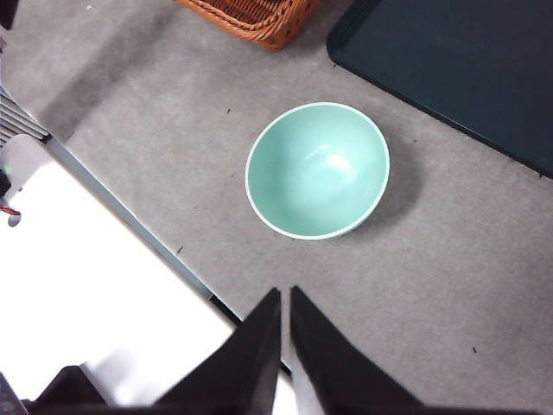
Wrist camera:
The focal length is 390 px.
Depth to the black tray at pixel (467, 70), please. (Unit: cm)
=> That's 35.9 cm.
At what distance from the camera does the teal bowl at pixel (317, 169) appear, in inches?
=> I'd estimate 14.6 in.
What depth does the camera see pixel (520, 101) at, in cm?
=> Its depth is about 33.6 cm.
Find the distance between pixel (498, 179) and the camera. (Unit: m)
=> Depth: 0.327 m.
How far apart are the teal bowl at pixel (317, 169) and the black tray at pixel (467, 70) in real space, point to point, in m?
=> It's about 0.163 m.
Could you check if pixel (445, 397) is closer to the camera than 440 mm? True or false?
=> true
